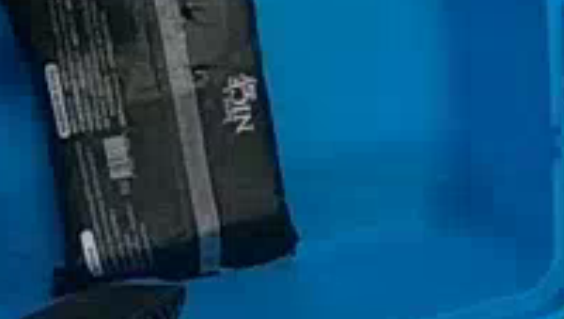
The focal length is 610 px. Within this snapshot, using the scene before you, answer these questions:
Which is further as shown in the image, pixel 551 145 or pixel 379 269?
pixel 379 269

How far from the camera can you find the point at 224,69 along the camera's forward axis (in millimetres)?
230

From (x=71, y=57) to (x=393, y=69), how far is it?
13.1cm

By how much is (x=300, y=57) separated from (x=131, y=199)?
0.299 ft

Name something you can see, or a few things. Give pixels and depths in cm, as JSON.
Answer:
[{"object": "packet", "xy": [148, 117], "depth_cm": 22.3}]

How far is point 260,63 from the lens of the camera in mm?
237

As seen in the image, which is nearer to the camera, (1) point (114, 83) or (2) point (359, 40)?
(1) point (114, 83)

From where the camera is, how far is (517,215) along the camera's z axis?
24.6cm

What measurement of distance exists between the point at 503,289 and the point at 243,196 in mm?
104

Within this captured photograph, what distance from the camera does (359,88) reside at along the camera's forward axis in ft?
0.888

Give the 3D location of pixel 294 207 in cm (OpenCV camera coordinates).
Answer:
(0.7, 2.0, 26.8)

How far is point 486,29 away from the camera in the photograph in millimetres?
250

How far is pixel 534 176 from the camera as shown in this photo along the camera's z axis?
0.234 metres

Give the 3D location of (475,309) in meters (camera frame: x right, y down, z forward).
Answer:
(0.071, 0.055, 0.219)

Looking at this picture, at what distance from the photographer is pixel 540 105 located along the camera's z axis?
0.225 m

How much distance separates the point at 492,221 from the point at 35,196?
0.182 meters

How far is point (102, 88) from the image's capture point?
21.9cm
